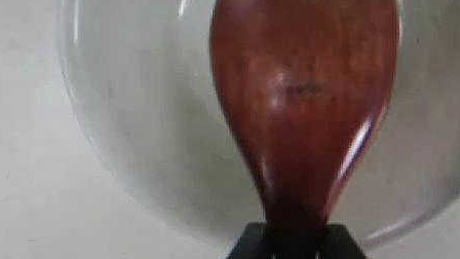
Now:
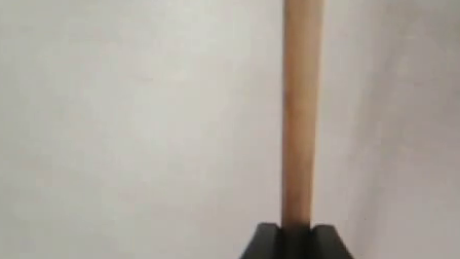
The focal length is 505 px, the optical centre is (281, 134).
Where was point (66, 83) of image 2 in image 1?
out of view
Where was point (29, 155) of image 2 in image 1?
out of view
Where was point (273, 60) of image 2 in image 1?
out of view
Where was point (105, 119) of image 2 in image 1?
out of view
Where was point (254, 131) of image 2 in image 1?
out of view
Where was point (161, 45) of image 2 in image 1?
out of view
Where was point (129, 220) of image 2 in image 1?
out of view
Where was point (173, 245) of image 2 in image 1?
out of view
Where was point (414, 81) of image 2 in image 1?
out of view
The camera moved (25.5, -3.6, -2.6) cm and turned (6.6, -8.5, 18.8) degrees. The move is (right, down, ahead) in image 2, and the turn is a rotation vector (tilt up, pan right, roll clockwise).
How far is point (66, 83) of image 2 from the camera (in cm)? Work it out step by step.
In image 1: out of view, so can't triangulate
Estimated depth ≈ 18.1 cm
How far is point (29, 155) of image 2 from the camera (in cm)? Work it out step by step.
In image 1: out of view, so can't triangulate
Estimated depth ≈ 19.5 cm
